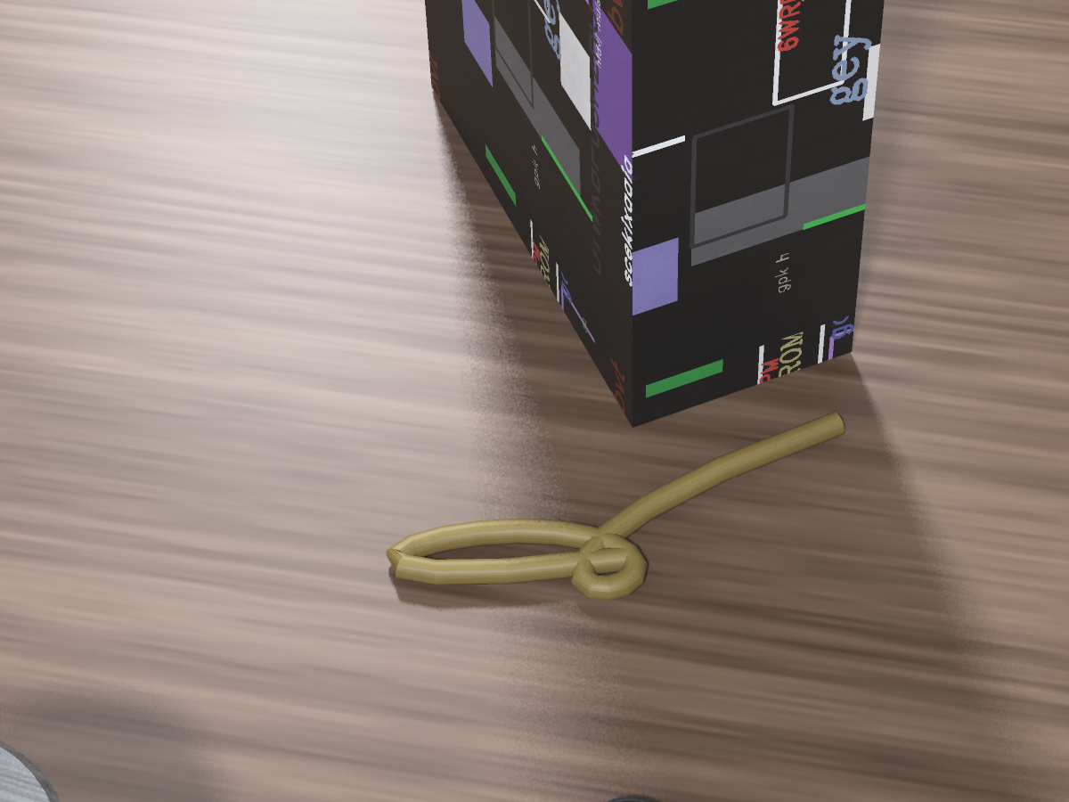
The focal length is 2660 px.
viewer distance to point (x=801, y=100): 62 centimeters
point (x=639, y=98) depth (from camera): 60 centimeters
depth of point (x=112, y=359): 71 centimeters
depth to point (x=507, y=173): 73 centimeters
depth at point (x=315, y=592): 66 centimeters
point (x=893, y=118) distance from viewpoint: 76 centimeters
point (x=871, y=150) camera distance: 75 centimeters
